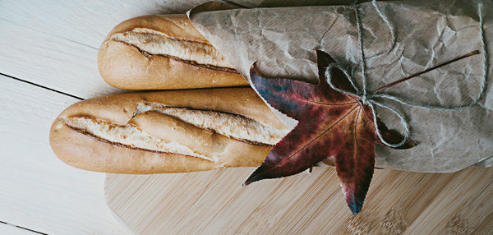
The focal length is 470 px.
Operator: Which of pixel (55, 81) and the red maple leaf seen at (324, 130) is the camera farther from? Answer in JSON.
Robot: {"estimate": "pixel (55, 81)"}
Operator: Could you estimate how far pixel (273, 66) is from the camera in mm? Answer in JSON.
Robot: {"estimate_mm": 374}
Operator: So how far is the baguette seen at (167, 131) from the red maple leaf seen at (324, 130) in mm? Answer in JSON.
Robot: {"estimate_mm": 129}
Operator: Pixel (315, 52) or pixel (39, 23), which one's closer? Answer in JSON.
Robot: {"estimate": "pixel (315, 52)"}
